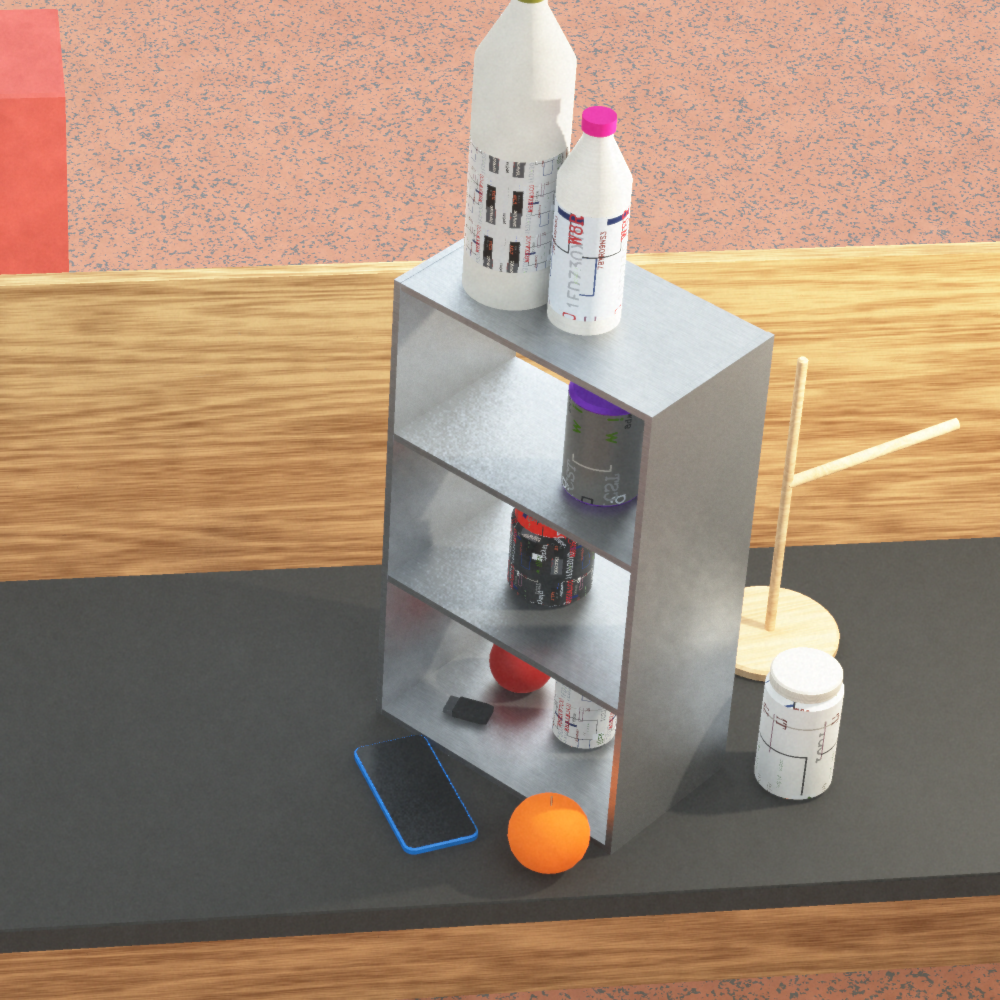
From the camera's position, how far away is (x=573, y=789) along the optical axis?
11.747ft

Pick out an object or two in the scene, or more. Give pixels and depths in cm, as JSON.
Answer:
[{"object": "phone", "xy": [415, 794], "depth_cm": 356.2}, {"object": "bottle", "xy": [590, 230], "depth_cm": 323.8}]

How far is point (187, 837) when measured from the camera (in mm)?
3510

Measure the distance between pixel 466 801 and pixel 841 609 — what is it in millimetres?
494

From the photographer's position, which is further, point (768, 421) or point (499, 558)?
point (768, 421)

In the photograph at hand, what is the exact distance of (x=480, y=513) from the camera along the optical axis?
364.1cm

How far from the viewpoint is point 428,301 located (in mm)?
3341

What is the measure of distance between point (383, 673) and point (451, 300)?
45.9 centimetres

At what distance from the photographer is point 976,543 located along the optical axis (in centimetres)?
393.2

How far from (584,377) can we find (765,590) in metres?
0.638

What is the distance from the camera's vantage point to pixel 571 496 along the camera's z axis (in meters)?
3.395

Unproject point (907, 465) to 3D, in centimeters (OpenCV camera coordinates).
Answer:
(44.3, -3.8, 408.4)

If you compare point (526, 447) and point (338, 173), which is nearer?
point (526, 447)

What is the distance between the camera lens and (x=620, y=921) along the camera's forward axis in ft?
14.594

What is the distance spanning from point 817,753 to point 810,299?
585 mm

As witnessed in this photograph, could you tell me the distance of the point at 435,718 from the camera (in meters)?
3.652

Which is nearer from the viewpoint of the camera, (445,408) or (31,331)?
(445,408)

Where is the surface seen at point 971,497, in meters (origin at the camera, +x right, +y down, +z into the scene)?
(0.518, -0.003, 4.124)
